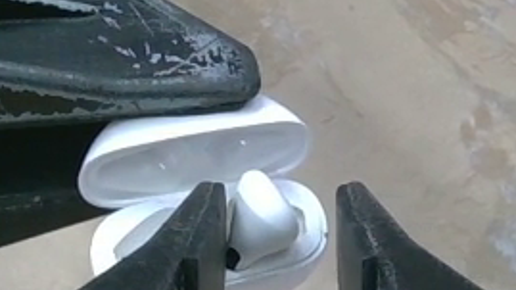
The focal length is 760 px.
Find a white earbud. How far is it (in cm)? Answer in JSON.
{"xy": [267, 223], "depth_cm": 14.4}
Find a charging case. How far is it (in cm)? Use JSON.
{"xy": [144, 164], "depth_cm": 14.7}
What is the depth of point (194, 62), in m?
0.147
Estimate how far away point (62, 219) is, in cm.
16.3
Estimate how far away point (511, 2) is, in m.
0.409
